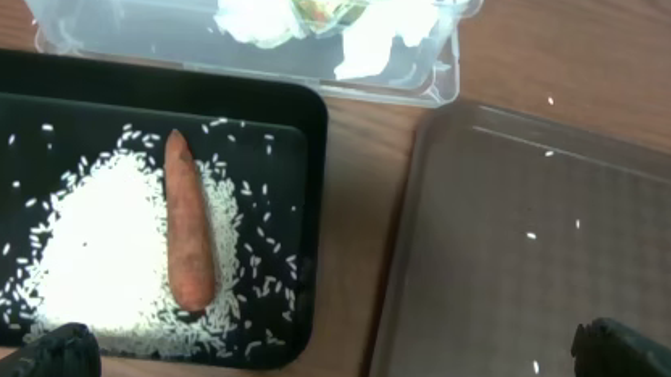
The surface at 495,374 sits 12.9 inches from the camera.
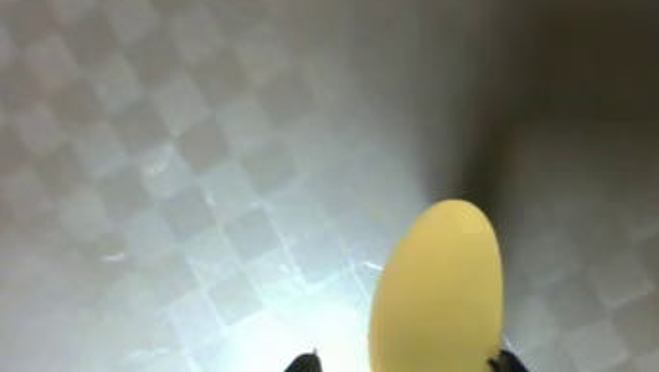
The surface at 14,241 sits 6.9 inches from the camera.
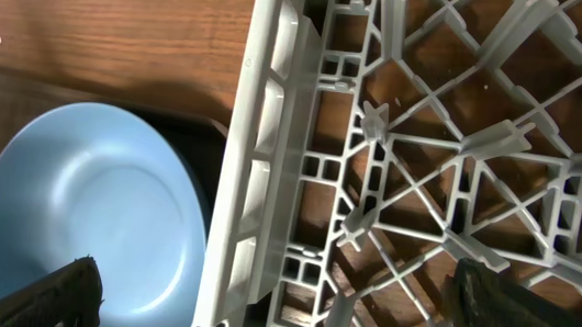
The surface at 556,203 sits 7.7 inches from the camera.
